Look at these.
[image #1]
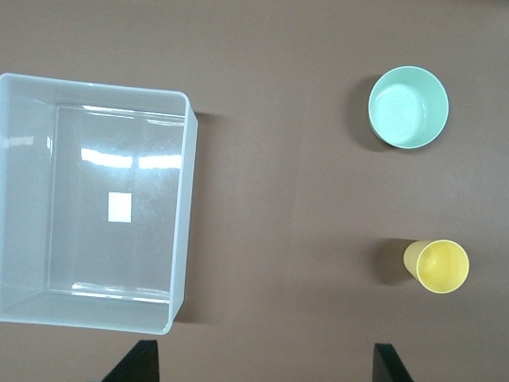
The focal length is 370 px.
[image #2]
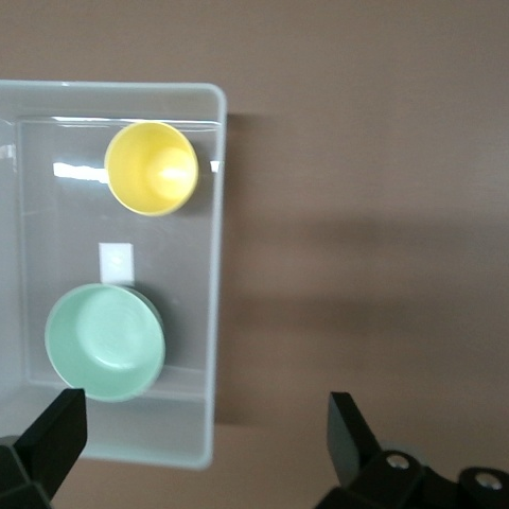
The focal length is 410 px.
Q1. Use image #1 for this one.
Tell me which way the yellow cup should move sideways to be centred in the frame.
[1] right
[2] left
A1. 2

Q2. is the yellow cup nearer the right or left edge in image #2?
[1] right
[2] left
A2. 2

